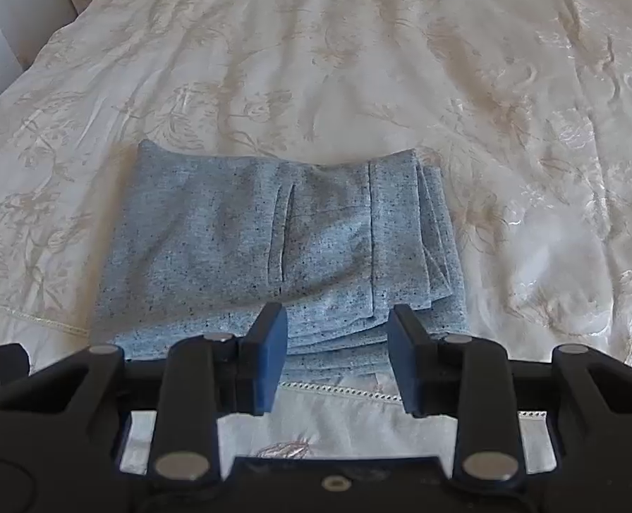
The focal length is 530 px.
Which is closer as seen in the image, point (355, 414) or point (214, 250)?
point (355, 414)

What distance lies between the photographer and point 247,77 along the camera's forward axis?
61.4cm

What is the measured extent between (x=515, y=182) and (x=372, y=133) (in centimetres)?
15.3

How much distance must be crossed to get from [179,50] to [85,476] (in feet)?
2.393

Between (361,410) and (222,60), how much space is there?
0.492 m

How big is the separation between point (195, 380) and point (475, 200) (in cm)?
40.4

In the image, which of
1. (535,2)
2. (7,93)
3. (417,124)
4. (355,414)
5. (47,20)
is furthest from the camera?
(47,20)

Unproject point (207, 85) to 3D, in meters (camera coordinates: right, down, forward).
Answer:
(-0.138, -0.211, 0.620)

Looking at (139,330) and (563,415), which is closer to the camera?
(563,415)

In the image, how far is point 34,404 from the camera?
7.5 cm

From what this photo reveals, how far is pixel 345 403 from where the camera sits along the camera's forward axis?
36.6 cm

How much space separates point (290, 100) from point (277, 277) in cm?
25.8

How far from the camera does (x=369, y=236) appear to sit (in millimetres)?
413

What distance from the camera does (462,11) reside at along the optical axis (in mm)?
630

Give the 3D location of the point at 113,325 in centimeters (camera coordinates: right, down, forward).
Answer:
(-16.4, 5.9, 40.2)

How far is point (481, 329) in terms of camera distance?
1.246ft

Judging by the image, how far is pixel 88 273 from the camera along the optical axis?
1.562 ft

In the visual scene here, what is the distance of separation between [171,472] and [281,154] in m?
0.479

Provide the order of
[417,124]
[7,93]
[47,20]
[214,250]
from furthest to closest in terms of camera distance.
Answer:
[47,20], [7,93], [417,124], [214,250]

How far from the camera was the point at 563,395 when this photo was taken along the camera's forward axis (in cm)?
7.9

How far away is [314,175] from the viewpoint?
0.465 meters

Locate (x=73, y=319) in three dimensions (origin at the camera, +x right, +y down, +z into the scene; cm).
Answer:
(-22.6, 6.3, 45.0)

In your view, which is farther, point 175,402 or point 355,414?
point 355,414
